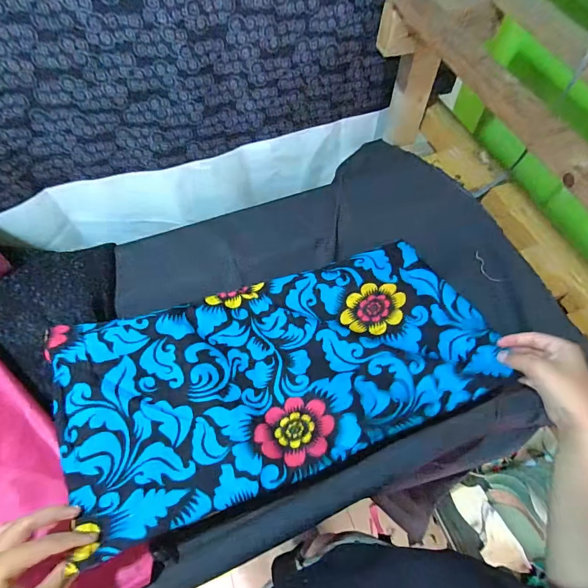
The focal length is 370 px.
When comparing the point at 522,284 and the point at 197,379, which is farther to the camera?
the point at 522,284

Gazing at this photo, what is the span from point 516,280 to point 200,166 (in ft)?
1.950

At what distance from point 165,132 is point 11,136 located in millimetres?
230

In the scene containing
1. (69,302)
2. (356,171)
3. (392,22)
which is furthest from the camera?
(356,171)

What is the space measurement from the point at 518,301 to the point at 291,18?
0.545 m

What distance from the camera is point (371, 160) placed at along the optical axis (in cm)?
68.5

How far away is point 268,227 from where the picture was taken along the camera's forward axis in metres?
0.612

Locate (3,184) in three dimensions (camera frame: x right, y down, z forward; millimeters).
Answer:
(-490, -182, 645)

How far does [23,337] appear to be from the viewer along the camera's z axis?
465mm

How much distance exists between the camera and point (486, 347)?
0.452 meters

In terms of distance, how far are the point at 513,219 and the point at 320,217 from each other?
31.6 centimetres

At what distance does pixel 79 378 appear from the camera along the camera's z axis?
390 millimetres

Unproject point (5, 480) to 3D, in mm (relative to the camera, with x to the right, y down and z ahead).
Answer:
(-308, 200, 385)

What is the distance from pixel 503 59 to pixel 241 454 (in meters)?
0.923

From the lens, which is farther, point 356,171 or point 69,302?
point 356,171

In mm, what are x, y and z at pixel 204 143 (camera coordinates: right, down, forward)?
(-165, -276, 706)

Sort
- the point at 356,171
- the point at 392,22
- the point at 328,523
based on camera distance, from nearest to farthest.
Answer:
the point at 392,22, the point at 356,171, the point at 328,523

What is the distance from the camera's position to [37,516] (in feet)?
1.048

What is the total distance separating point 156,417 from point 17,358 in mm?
204

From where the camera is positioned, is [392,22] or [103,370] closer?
[103,370]

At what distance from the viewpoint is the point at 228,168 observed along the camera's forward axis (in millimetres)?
780

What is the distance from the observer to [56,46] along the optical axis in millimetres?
526

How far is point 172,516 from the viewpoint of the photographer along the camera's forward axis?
0.335 m
